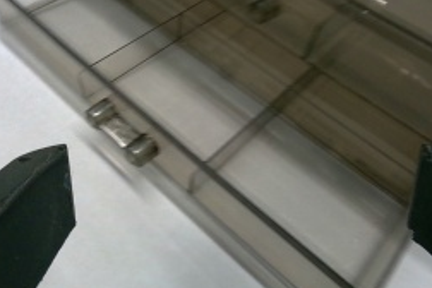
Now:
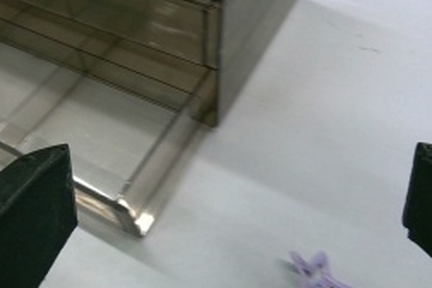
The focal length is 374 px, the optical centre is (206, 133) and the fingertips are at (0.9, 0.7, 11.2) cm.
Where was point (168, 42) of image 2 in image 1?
[418, 116]
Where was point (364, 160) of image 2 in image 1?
out of view
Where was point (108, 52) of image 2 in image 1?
[312, 96]
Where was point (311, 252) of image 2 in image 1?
out of view
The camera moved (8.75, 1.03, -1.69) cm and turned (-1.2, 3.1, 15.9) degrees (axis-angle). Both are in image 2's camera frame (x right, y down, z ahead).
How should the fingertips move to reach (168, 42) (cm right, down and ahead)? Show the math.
In image 1: (418, 116)
Lens distortion: small
With the camera's turn undone = (418, 116) rotated by (1.2, -3.1, -15.9) degrees = (379, 56)
Parallax in x = 379 − 168 = 211 px
Pixels from centre = 379 − 206 = 173 px
Depth = (focal length × move right − pixels from centre × move ahead) / parallax = (374 × 8.75 − 173 × (-1.69)) / 211 = (3272.5 − (-292.37)) / 211 = 3564.87 / 211 = 16.9 cm
Right of the camera = (x − centre x) × depth / focal length = (168 − 206) × 16.9 / 374 = -1.7 cm
Down from the camera = (y − centre y) × depth / focal length = (42 − 133) × 16.9 / 374 = -4.1 cm
Offset = (right, down, depth) − fingertips = (-1.7, -4.1, 16.9) − (0.9, 0.7, 11.2) = (-2.6, -4.8, 5.7) cm
Is that point where the fingertips would close? no
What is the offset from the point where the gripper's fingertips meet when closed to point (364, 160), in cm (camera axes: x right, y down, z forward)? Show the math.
In image 1: out of view, so can't triangulate
Depth by eye ≈ 17.7 cm
Right of the camera = (x − centre x) × depth / focal length = (364 − 206) × 17.7 / 374 = 7.5 cm
Down from the camera = (y − centre y) × depth / focal length = (160 − 133) × 17.7 / 374 = 1.3 cm
Offset = (right, down, depth) − fingertips = (7.5, 1.3, 17.7) − (0.9, 0.7, 11.2) = (6.6, 0.6, 6.5) cm
Is that point where the fingertips would close? no
